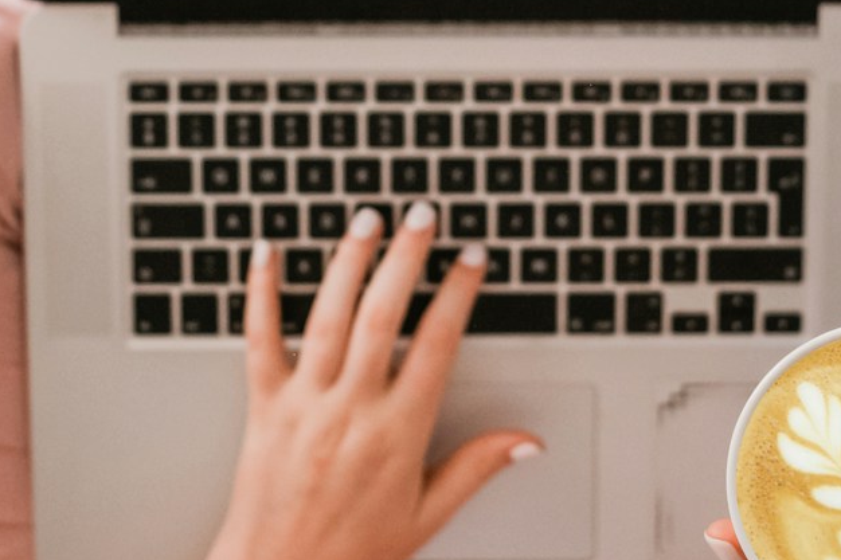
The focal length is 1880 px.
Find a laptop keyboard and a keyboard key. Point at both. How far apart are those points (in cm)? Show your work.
Laptop keyboard: pixel (492, 180), depth ≈ 73.3 cm
Keyboard key: pixel (753, 265), depth ≈ 73.6 cm
Difference across the image ≈ 10.7 cm
Depth difference = 73.6 - 73.3 = 0.3 cm
Distance = √(difference across the image² + depth difference²) = √(10.7² + 0.3²) = 10.7 cm
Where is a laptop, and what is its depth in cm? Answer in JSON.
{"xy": [469, 78], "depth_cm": 73.0}
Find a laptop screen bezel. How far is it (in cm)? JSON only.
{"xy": [468, 3], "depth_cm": 73.4}
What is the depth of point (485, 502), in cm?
75.0
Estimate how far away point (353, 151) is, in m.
0.732
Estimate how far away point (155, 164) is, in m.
0.730
